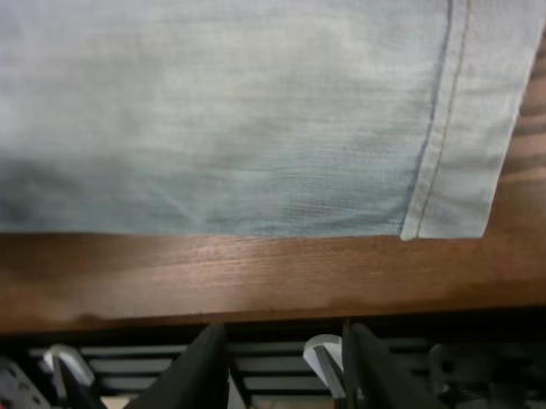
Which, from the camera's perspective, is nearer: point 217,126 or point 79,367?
point 217,126

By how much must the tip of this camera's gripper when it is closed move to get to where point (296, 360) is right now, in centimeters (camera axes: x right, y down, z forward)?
(1.0, 6.5, 13.9)

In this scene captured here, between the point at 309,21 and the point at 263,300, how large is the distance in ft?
0.550

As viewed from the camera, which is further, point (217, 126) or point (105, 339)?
point (105, 339)

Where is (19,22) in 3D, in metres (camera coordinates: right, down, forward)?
(-0.125, -0.091, 0.189)

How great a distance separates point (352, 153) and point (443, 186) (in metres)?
0.048

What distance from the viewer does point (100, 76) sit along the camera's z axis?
0.193m

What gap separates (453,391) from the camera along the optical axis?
8.21 inches

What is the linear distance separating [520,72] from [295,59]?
96 millimetres

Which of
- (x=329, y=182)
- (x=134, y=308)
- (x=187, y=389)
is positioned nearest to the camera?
(x=187, y=389)

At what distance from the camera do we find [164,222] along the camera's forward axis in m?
0.230

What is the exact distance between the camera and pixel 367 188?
0.618ft

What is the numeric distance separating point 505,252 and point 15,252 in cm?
32.2

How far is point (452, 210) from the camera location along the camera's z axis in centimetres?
18.4

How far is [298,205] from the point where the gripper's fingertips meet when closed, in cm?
11.4

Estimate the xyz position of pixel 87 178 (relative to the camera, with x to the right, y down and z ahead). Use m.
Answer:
(-0.112, -0.015, 0.229)

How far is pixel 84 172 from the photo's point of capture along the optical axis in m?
0.226

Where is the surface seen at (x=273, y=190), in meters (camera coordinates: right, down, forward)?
(0.001, -0.008, 0.202)

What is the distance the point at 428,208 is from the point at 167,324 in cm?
20.2

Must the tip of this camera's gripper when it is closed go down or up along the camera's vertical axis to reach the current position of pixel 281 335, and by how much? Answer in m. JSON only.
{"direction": "down", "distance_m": 0.051}

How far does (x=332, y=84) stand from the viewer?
0.168 m

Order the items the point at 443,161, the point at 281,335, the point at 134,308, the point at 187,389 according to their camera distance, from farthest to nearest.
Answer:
the point at 134,308 > the point at 281,335 > the point at 443,161 > the point at 187,389

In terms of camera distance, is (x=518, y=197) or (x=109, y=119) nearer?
(x=518, y=197)

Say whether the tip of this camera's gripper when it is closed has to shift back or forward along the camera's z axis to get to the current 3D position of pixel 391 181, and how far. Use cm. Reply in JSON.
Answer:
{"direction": "forward", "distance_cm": 8.9}

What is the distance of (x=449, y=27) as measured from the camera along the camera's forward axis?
146 millimetres

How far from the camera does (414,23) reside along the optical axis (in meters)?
0.148
